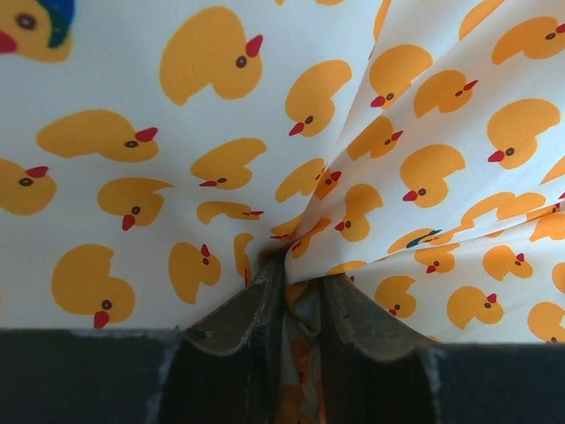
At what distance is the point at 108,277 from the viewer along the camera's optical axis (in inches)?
3.95

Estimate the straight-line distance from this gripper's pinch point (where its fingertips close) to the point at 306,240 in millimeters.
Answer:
32

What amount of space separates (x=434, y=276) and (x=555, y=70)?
2.84 inches

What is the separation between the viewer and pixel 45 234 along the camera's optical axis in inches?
3.68

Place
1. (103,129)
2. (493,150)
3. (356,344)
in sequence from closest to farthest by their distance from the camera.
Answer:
(356,344) < (103,129) < (493,150)

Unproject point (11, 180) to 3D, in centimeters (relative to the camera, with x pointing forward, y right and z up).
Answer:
(8.7, -5.9, 0.7)

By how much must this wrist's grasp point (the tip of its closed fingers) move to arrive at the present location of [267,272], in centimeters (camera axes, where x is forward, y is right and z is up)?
(-3.2, -1.2, 0.0)

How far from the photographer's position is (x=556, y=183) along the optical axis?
4.71 inches

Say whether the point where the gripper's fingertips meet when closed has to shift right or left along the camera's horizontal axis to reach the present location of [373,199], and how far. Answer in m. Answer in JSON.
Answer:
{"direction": "right", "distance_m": 0.019}

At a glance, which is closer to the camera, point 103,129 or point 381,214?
point 103,129

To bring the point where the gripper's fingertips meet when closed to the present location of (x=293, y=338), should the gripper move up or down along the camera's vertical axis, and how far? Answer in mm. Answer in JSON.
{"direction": "down", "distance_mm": 21}

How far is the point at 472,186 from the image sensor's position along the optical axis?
0.111 meters

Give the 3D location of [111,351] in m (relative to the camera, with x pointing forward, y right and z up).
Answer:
(0.034, -0.015, -0.012)

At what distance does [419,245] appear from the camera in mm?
122

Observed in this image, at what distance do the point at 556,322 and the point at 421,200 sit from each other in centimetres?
7.6

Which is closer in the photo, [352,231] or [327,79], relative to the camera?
[327,79]

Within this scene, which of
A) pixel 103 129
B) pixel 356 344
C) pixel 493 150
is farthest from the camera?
pixel 493 150

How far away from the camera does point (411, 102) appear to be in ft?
0.362

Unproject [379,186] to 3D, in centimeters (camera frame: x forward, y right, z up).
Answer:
(11.1, 2.9, 0.7)

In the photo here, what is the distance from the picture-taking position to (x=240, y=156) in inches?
3.87

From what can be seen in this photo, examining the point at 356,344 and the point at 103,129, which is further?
the point at 103,129

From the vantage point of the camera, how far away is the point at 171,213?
0.105 metres

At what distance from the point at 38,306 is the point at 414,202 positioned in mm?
102

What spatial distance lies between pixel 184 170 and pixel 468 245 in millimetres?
101

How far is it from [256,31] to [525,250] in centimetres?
12.3

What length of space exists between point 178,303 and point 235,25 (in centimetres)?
7.3

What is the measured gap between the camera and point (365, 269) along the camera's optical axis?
0.419ft
